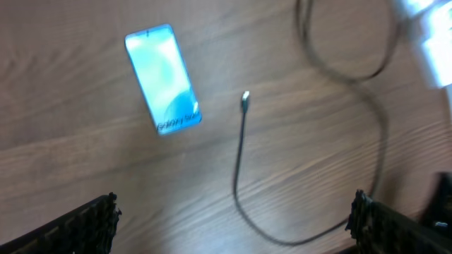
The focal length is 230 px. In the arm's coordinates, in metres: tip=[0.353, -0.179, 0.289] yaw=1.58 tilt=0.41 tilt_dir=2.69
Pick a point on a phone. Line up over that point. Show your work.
Phone: pixel (151, 43)
Going straight down, the gripper lands at: (192, 131)
Gap right in the image ≈ -0.062 m
Gap up in the image ≈ 0.138 m
Image right, in the arm's axes = (cos(yaw), sin(yaw)) = (cos(1.58), sin(1.58)) = (-0.009, 1.000)
Image up, in the arm's axes = (-sin(yaw), cos(yaw)) = (-1.000, -0.009)
Move = gap right * image right + gap up * image up = -0.062 * (-0.009, 1.000) + 0.138 * (-1.000, -0.009) = (-0.137, -0.063) m
Target = tip + move = (0.353, -0.179) + (-0.137, -0.063) = (0.216, -0.242) m
Length of the move = sqrt((-0.137)^2 + (-0.063)^2) = 0.151 m
Lined up to begin with (within 0.02 m)? 0.151 >= 0.02, so no
